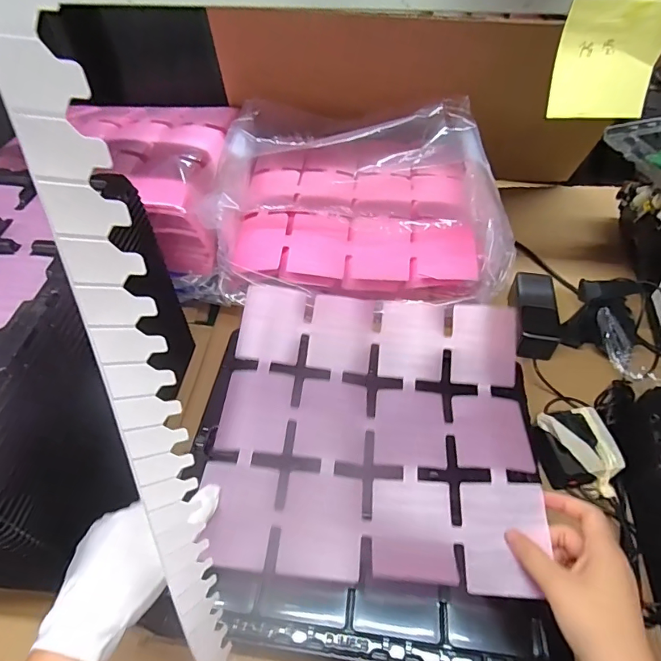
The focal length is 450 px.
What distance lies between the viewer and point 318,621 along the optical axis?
1.266 feet

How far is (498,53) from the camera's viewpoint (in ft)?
2.615

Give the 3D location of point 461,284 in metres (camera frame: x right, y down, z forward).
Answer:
(0.166, -0.058, 0.568)

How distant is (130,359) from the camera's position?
0.194 m

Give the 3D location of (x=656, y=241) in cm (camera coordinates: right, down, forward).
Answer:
(46.5, -12.7, 64.4)

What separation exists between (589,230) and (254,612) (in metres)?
0.776

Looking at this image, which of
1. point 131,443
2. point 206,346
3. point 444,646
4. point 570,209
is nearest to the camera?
point 131,443

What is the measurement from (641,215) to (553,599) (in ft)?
1.898

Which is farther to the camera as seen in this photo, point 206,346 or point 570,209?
point 570,209

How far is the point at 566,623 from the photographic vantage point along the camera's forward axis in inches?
13.00

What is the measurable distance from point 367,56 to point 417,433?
0.690 m

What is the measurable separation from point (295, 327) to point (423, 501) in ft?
0.762

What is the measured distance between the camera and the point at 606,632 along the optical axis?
1.016 feet

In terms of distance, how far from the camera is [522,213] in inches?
33.26

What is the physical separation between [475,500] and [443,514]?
0.107 feet

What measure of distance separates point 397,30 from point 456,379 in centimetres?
64.2

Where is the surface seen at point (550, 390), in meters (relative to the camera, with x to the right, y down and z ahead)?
(0.282, 0.077, 0.579)

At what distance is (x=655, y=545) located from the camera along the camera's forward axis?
456 mm

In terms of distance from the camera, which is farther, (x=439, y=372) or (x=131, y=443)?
(x=439, y=372)

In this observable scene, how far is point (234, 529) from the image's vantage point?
0.405 m

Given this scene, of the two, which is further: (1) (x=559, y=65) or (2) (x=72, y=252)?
(1) (x=559, y=65)

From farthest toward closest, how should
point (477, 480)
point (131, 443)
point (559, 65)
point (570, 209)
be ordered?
point (570, 209)
point (477, 480)
point (559, 65)
point (131, 443)

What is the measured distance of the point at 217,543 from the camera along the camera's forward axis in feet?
1.299
